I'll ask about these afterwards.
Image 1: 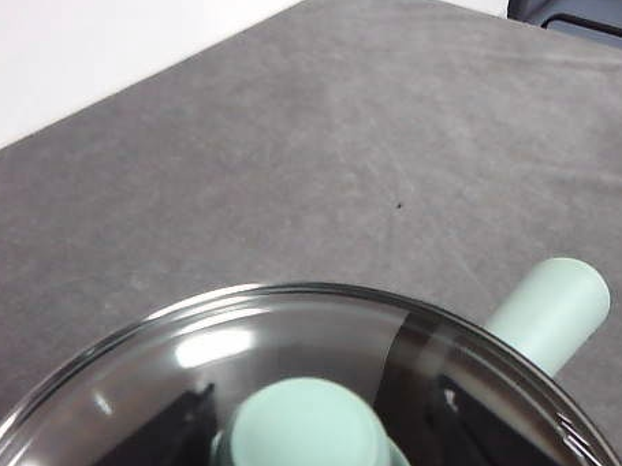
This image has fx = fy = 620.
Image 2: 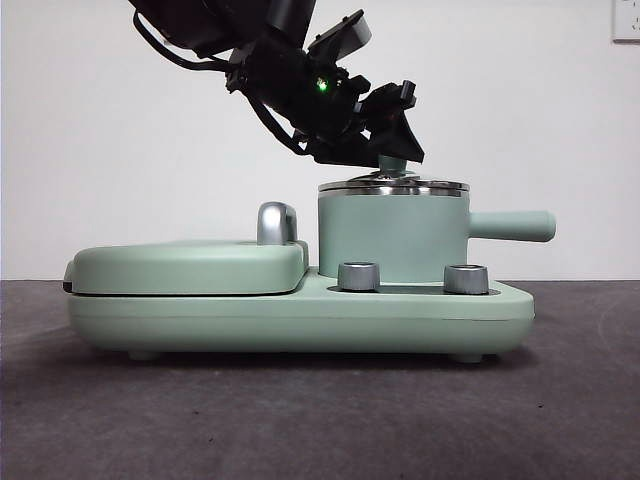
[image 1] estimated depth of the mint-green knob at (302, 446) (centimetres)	11
